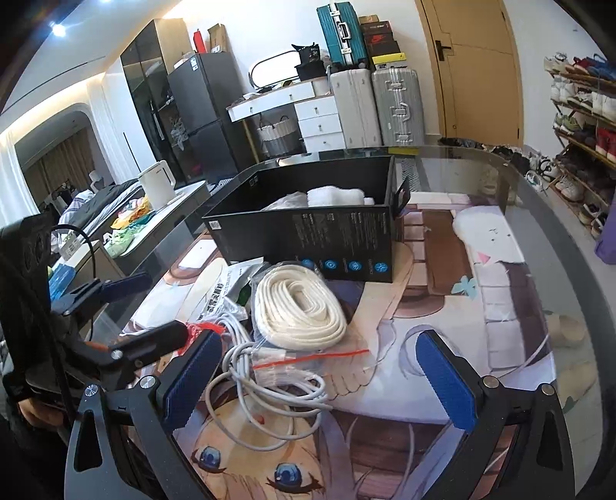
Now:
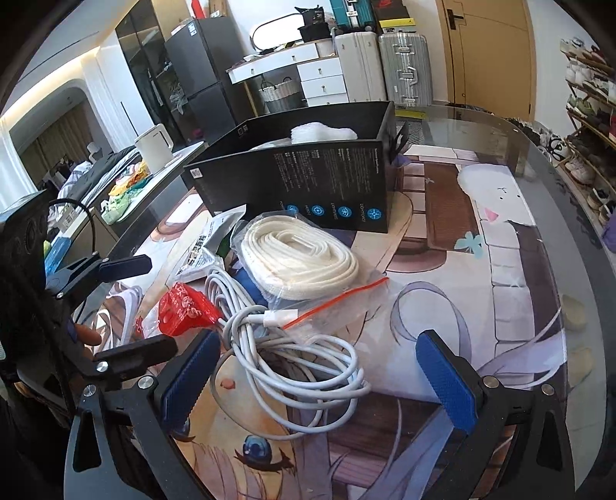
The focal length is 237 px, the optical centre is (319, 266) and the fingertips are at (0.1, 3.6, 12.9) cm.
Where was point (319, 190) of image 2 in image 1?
[332, 247]
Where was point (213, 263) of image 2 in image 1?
[234, 311]
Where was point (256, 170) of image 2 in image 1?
[274, 226]
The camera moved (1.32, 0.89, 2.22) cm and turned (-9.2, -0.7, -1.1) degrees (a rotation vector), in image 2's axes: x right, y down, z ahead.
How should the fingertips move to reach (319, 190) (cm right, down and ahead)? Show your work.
Match in image 1: (332, 247)
Lens distortion: too large to triangulate
Depth by eye ≈ 16.0 cm
Right of the camera ≈ 0.0 cm
Down from the camera ≈ -5.3 cm
Offset = (right, down, depth) - fingertips = (0.0, -5.3, 16.0) - (0.1, 3.6, 12.9) = (-0.1, -8.9, 3.1) cm
Between the fingers? no
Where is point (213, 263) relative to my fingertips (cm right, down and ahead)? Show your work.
Match in image 1: (234, 311)
Lens distortion: too large to triangulate
Depth by eye ≈ 16.3 cm
Right of the camera ≈ -7.9 cm
Down from the camera ≈ -0.2 cm
Offset = (right, down, depth) - fingertips = (-7.9, -0.2, 16.3) - (0.1, 3.6, 12.9) = (-8.0, -3.8, 3.4) cm
Between the fingers? no
